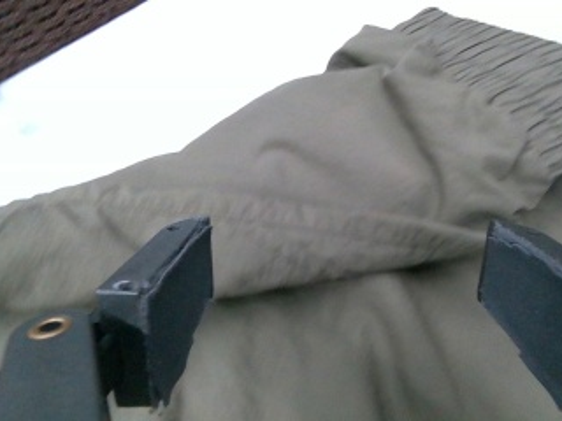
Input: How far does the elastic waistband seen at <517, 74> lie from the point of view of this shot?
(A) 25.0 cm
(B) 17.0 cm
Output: (B) 17.0 cm
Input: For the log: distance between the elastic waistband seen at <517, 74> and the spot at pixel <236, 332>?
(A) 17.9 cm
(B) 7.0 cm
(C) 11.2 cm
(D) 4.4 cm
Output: (A) 17.9 cm
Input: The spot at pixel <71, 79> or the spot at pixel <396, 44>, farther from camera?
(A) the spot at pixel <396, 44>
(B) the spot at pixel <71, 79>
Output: (B) the spot at pixel <71, 79>
